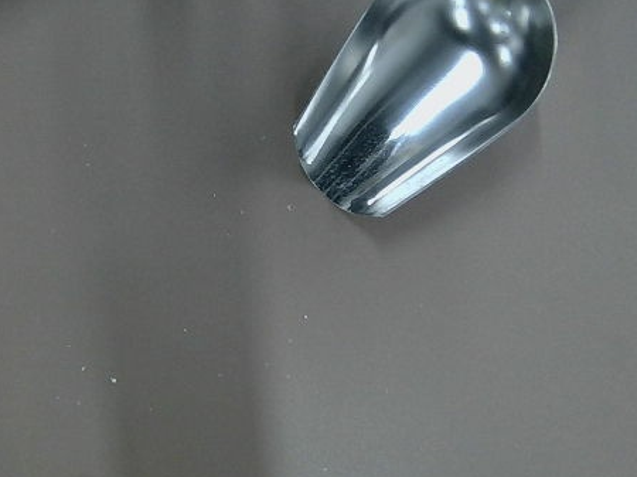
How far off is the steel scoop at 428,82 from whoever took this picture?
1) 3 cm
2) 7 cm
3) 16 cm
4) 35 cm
4
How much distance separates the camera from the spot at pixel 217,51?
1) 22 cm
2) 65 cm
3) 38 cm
3
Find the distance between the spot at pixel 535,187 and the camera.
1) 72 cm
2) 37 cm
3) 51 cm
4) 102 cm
2
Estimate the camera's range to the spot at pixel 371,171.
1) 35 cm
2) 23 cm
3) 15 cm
1
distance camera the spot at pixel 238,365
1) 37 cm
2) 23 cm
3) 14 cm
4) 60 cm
1
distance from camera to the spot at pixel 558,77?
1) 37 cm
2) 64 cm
1
